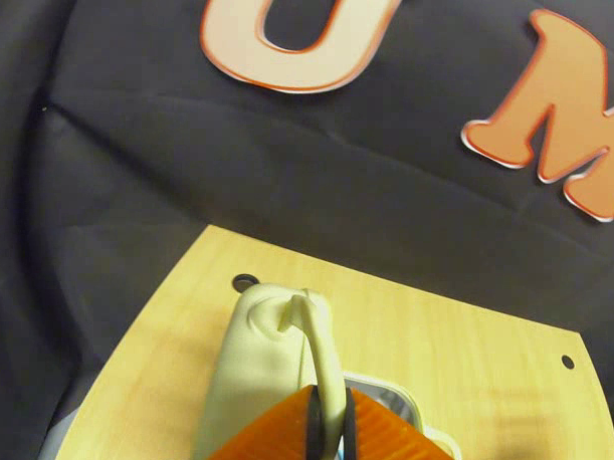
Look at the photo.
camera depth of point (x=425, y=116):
444mm
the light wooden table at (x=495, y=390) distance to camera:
537mm
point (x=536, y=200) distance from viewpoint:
481mm
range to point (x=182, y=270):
632mm
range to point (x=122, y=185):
677mm
